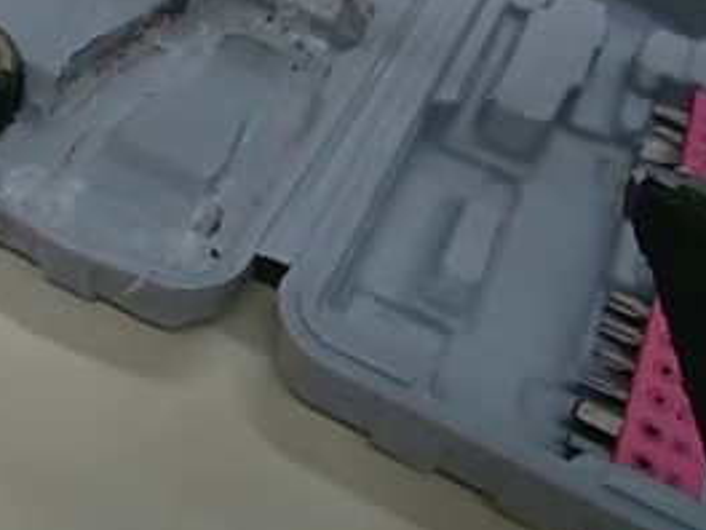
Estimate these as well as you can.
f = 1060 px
Determine whether the surface at (x=193, y=277) or the surface at (x=645, y=191) is closer to the camera.
The surface at (x=645, y=191).
From where this photo was taken, how far away is the surface at (x=675, y=429)? [centimetres] Round it.
22 cm.
Pick the farther one: the surface at (x=637, y=386) or the surface at (x=453, y=76).
The surface at (x=453, y=76).
If I'm looking through this camera, how far away is the surface at (x=340, y=159)? [centimetres] Round it.
25 cm.
Can you tell how far the surface at (x=271, y=188) is from the camera? [centimetres] Round it.
25 cm.
Distance of the surface at (x=645, y=191) relative to the surface at (x=637, y=386)? [centimetres] Round it.
12 cm.
